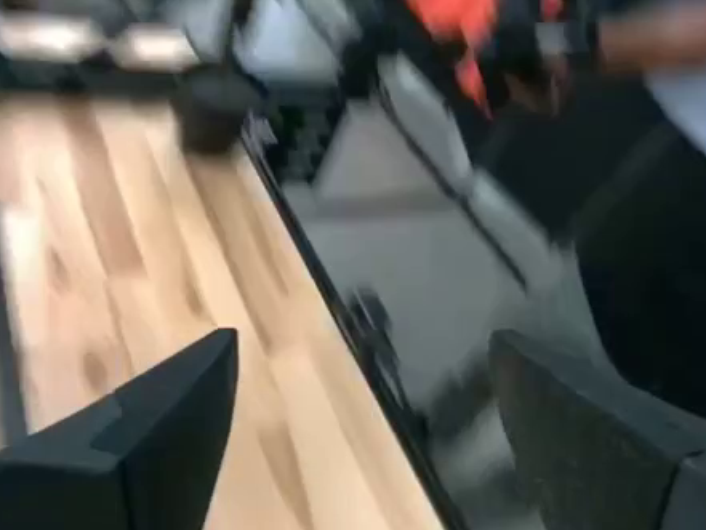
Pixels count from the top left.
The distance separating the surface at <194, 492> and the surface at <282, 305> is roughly 19.8 inches.
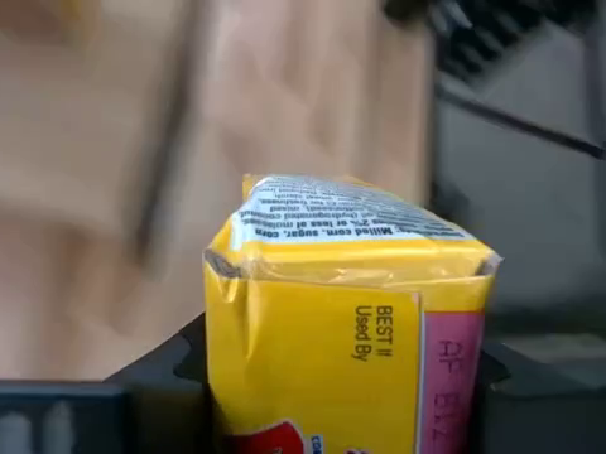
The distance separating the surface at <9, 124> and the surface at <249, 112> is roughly 10.9 inches.
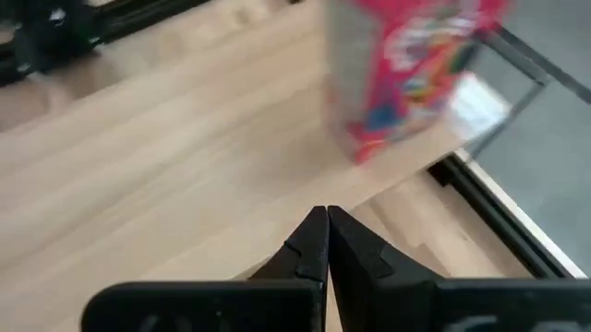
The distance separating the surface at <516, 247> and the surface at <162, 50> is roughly 21.8 inches.
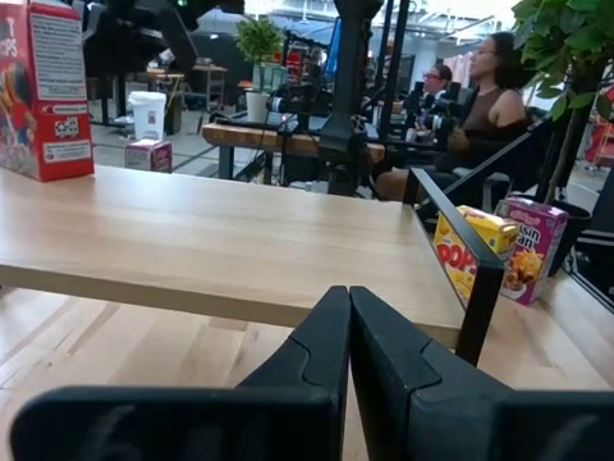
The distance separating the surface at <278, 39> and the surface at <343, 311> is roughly 78.7 inches.
